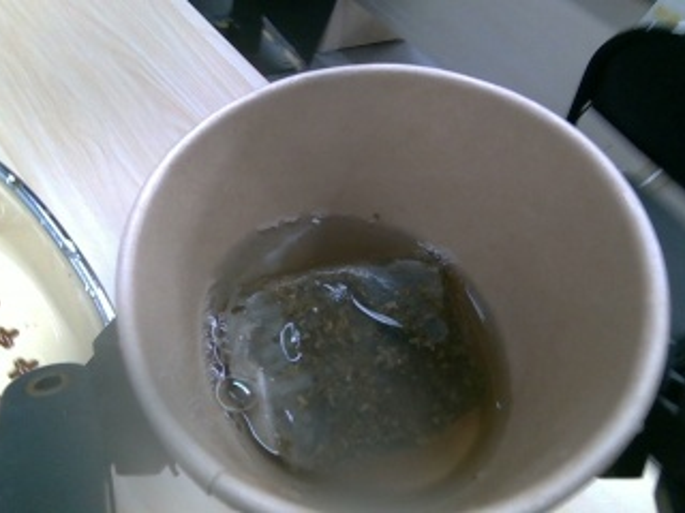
Q: Does pixel column 33, row 63 appear closer to the camera than pixel column 249, row 236 in this picture?
A: no
Q: Estimate the camera's range to pixel column 459, row 268. In m, please.
A: approximately 0.134 m
Q: So which is further, pixel column 43, row 56 or pixel column 536, row 261?
A: pixel column 43, row 56
